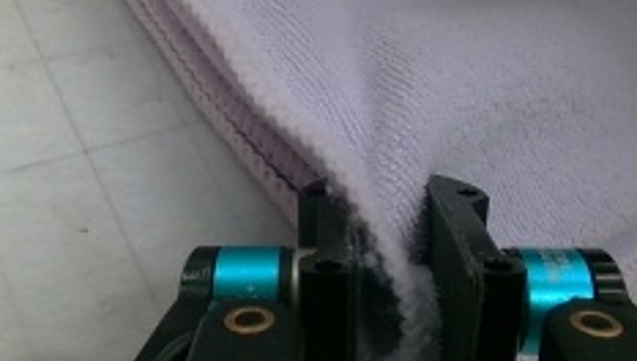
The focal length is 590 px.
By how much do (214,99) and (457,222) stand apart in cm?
4.7

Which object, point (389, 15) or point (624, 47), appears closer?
point (389, 15)

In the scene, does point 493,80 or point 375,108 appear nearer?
point 375,108

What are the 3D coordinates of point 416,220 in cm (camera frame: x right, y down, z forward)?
(1.6, 0.6, 9.6)

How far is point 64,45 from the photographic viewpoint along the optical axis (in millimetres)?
122

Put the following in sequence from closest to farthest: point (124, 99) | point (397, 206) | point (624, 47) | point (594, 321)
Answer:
point (594, 321) < point (397, 206) < point (124, 99) < point (624, 47)

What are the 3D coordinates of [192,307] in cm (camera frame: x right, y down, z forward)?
(-1.6, 1.7, 7.7)

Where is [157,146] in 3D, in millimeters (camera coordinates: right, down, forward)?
(-31, -7, 114)

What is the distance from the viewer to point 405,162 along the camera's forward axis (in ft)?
0.331

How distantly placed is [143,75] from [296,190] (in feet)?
0.149

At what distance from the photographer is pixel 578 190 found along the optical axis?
122 mm

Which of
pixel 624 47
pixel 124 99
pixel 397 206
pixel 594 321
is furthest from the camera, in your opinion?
pixel 624 47

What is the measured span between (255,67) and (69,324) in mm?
51

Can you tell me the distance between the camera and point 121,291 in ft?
0.317

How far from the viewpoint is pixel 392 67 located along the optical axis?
12.0cm

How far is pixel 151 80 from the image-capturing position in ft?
0.393

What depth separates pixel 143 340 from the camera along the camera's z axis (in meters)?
0.094

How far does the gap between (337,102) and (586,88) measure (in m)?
0.078

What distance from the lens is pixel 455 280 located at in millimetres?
80

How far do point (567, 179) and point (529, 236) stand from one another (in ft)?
0.066

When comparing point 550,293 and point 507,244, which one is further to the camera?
point 507,244

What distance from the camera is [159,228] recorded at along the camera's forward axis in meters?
0.105

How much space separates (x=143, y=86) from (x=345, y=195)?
0.176ft
